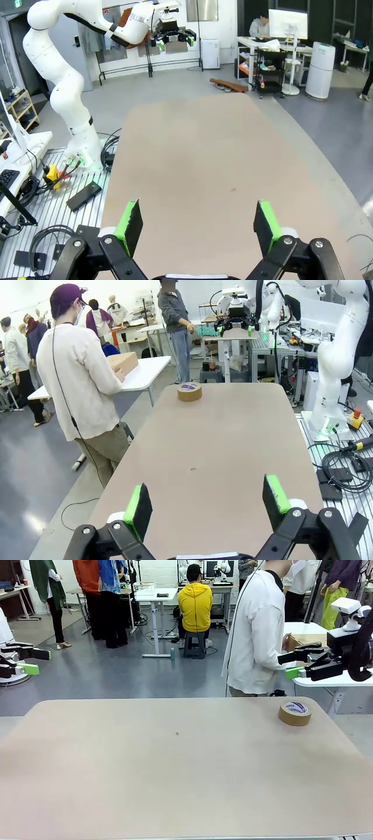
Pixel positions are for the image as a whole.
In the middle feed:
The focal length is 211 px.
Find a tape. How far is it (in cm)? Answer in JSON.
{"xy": [190, 391], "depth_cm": 90.9}
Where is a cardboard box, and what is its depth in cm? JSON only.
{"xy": [123, 363], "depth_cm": 135.5}
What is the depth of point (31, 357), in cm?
244.6
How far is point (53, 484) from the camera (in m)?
1.79
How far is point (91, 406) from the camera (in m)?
0.96
